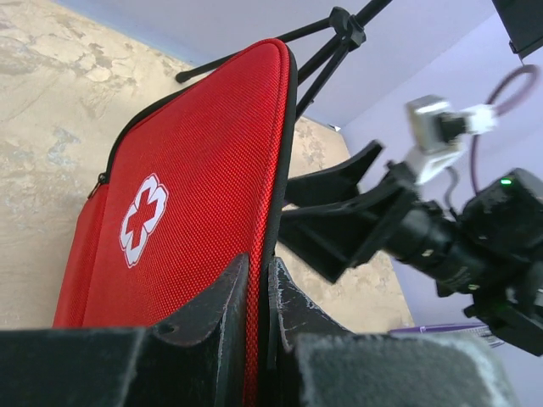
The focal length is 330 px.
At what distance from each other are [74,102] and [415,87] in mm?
814

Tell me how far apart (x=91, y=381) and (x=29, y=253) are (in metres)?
0.379

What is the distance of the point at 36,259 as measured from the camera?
0.331 m

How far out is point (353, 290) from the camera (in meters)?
0.687

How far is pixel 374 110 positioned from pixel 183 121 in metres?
0.852

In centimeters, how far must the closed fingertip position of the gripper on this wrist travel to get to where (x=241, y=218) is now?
2.1

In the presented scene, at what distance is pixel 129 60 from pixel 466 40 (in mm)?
789

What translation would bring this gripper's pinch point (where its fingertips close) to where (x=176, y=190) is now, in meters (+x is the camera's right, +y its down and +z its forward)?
(-0.051, -0.034, 0.047)

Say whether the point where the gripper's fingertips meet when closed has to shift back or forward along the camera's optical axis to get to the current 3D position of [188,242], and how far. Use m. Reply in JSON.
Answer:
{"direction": "forward", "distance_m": 0.020}

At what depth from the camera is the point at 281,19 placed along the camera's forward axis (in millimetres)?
648

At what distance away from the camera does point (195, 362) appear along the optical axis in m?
0.049

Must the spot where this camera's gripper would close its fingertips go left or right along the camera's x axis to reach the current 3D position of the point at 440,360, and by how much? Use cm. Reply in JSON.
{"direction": "right", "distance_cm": 2.4}

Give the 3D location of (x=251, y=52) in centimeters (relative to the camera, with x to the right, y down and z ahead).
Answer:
(-1.7, -10.4, 22.2)

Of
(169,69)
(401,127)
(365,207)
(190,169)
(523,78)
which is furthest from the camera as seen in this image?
(401,127)

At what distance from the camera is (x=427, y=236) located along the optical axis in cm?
26.9

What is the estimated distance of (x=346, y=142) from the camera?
103.2cm

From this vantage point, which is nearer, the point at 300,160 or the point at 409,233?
the point at 409,233

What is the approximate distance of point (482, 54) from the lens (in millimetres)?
787

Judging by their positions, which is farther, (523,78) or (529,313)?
(523,78)

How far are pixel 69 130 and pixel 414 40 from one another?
2.530 ft

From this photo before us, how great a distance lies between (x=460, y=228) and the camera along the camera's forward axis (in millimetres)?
277

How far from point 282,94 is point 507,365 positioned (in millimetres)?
796

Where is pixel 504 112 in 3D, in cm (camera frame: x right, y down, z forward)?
(51.4, -21.2, 73.9)

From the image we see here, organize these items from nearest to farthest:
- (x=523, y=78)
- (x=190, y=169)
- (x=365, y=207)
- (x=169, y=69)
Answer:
(x=190, y=169)
(x=365, y=207)
(x=169, y=69)
(x=523, y=78)

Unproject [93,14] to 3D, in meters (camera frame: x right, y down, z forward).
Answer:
(-0.299, -0.313, 0.534)

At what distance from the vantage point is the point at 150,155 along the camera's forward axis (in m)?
0.243

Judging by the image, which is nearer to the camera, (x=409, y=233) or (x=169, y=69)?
(x=409, y=233)
